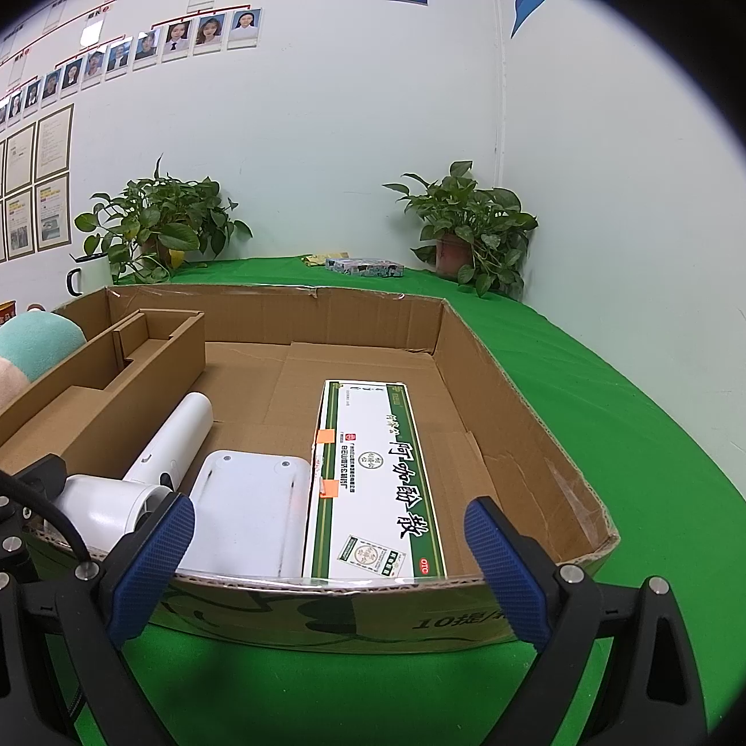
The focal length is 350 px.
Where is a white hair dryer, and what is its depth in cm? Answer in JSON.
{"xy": [152, 459], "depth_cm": 18.0}
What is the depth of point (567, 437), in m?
0.296
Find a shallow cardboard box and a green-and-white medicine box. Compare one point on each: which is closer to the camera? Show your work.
Shallow cardboard box: at (520, 405), depth ≈ 20.2 cm
Green-and-white medicine box: at (372, 477), depth ≈ 18.2 cm
Comparison: 18.2 < 20.2
Answer: green-and-white medicine box
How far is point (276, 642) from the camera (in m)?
0.124
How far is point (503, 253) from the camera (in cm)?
81.4
